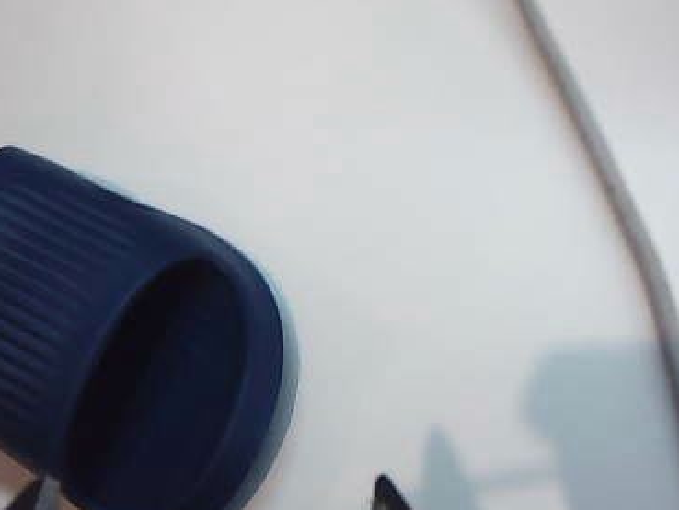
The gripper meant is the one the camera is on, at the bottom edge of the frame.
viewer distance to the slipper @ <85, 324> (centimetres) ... 29
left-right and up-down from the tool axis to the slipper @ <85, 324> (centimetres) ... left 7, down 12
